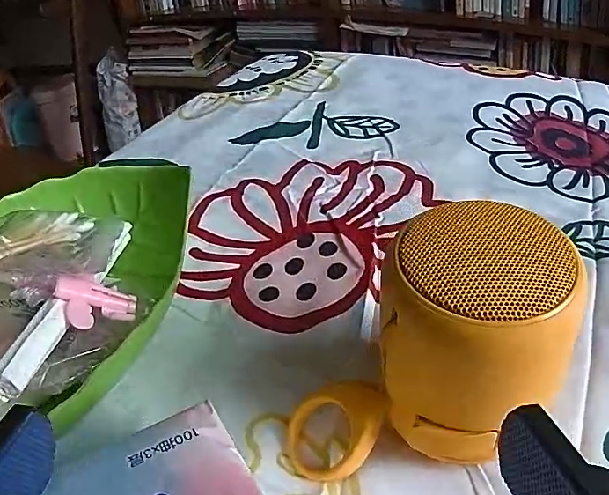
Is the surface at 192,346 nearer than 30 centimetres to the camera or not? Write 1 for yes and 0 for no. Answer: 1
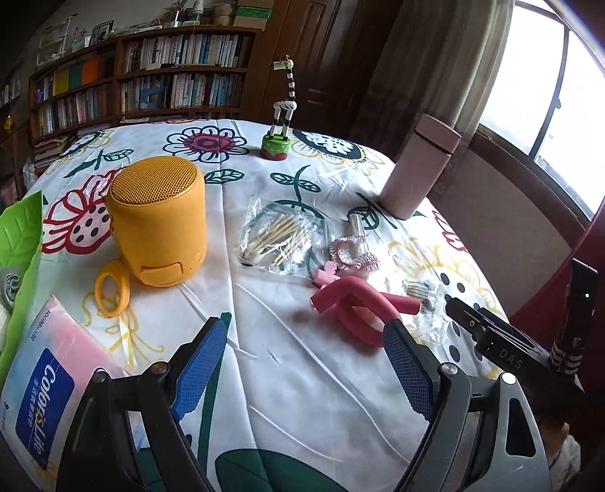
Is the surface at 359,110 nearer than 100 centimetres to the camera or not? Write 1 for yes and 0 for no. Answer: 0
